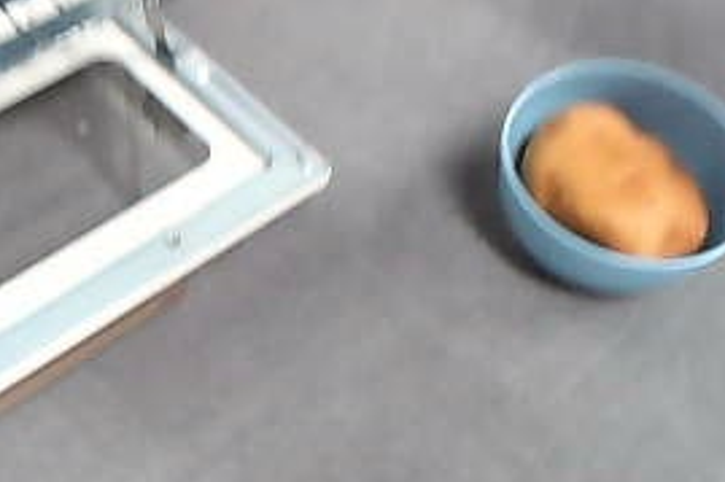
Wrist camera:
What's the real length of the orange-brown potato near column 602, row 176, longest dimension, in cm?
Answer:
Along its longest axis, the orange-brown potato near column 602, row 176 measures 8.9 cm.
